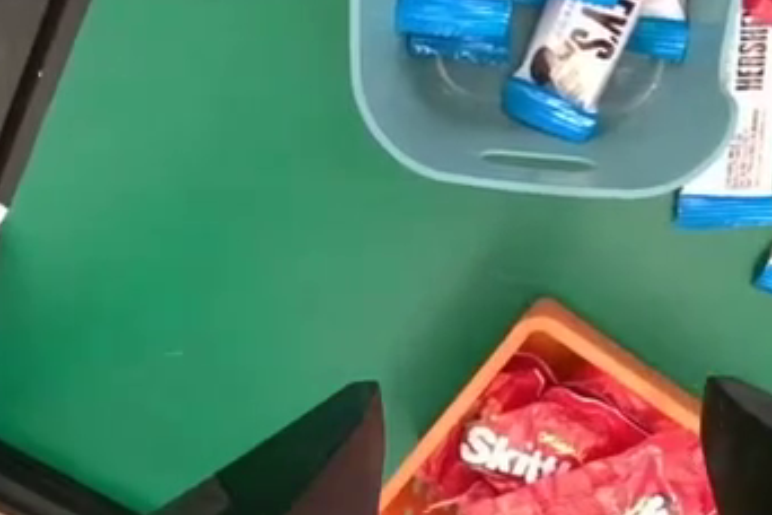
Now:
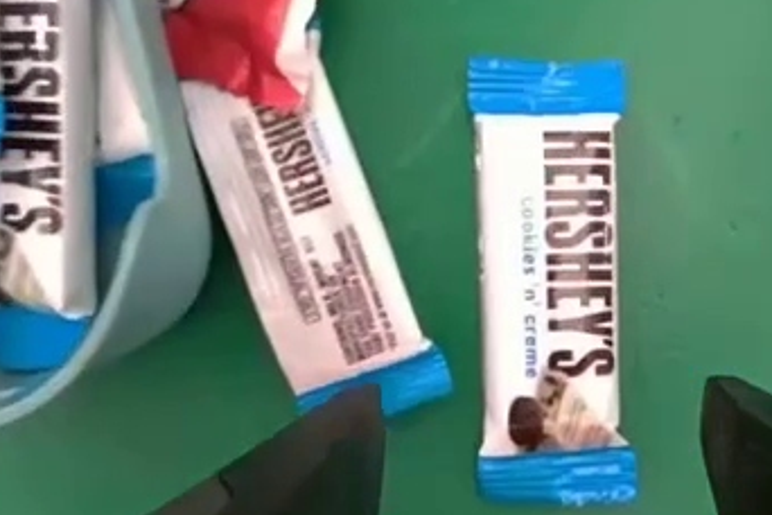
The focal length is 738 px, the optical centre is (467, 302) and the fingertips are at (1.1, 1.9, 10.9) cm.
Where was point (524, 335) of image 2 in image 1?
out of view
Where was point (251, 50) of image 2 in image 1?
out of view
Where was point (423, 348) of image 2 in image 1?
[769, 194]
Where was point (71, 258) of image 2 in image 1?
[605, 76]
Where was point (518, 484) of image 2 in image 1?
out of view
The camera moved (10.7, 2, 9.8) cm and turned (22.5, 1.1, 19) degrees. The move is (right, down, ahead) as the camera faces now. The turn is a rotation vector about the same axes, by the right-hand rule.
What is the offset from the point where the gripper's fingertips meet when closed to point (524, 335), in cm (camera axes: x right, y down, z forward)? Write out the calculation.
Same point in image 1: out of view, so can't triangulate
Estimated depth ≈ 15.4 cm
Right of the camera = (x - centre x) × depth / focal length = (524 - 467) × 15.4 / 738 = 1.2 cm
Down from the camera = (y - centre y) × depth / focal length = (335 - 302) × 15.4 / 738 = 0.7 cm
Offset = (right, down, depth) - fingertips = (1.2, 0.7, 15.4) - (1.1, 1.9, 10.9) = (0.1, -1.2, 4.5) cm
If I closed now, would that point be between the fingertips? no
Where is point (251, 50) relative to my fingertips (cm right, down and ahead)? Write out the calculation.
Same point in image 1: out of view, so can't triangulate
Estimated depth ≈ 15.1 cm
Right of the camera = (x - centre x) × depth / focal length = (251 - 467) × 15.1 / 738 = -4.4 cm
Down from the camera = (y - centre y) × depth / focal length = (50 - 302) × 15.1 / 738 = -5.2 cm
Offset = (right, down, depth) - fingertips = (-4.4, -5.2, 15.1) - (1.1, 1.9, 10.9) = (-5.5, -7.1, 4.2) cm
If I closed now, would that point be between the fingertips? no
